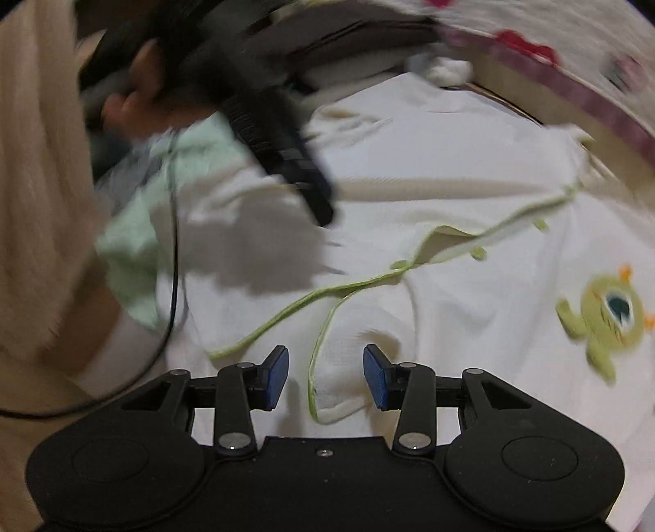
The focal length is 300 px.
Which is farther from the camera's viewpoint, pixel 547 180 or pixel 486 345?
pixel 547 180

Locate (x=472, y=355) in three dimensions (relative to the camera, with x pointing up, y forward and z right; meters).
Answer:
(-0.055, 0.207, 0.113)

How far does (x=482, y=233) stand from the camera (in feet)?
0.90

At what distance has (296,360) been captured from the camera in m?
0.23

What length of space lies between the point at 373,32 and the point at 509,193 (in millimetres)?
364

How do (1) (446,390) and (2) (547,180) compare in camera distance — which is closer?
(1) (446,390)

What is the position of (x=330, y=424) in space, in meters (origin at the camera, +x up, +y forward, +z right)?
(-0.099, 0.198, 0.006)

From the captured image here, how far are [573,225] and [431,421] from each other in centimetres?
33.3

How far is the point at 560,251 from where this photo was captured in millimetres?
243

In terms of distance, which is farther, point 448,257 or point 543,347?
point 448,257

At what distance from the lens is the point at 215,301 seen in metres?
0.27

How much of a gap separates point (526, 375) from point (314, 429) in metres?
0.16

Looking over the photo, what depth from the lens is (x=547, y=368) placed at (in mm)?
187

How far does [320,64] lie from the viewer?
1.365ft

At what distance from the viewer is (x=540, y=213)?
27.2cm

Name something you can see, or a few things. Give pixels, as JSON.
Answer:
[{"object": "black cable", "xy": [174, 262]}, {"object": "mint-green cloth", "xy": [135, 229]}]

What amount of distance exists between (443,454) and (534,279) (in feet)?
0.82

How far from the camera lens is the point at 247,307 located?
0.866 ft
